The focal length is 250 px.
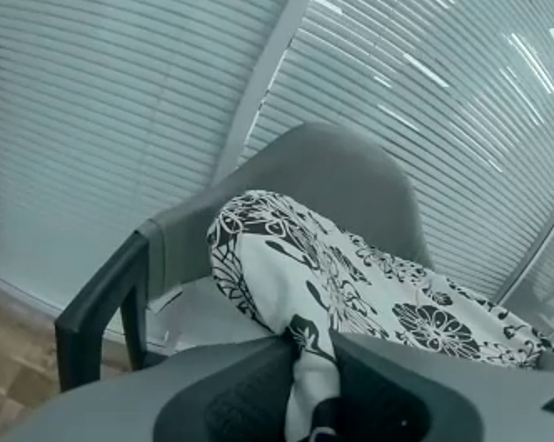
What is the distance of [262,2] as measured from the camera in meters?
0.356

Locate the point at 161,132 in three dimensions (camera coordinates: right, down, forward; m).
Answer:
(-0.230, -0.172, 0.463)

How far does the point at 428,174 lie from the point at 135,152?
649 millimetres

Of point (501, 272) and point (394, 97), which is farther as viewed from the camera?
point (501, 272)

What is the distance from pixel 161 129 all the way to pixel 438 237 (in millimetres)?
724

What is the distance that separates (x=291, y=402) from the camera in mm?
90

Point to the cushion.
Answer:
[352, 281]

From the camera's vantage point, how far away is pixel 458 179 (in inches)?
21.04

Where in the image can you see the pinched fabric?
(306, 404)

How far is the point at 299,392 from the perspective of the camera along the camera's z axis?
8.8cm

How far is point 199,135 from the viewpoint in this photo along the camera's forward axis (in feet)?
1.529

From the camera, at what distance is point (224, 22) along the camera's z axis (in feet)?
1.225

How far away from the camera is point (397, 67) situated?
41.6 cm

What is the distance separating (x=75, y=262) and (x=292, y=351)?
2.421ft

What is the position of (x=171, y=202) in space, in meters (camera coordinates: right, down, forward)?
(-0.225, -0.038, 0.519)

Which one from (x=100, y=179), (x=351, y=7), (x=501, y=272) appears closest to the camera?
(x=351, y=7)

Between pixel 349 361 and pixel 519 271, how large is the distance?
1053 millimetres

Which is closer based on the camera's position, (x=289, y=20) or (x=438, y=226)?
(x=289, y=20)

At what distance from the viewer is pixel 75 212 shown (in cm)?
53.3

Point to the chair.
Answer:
(319, 162)
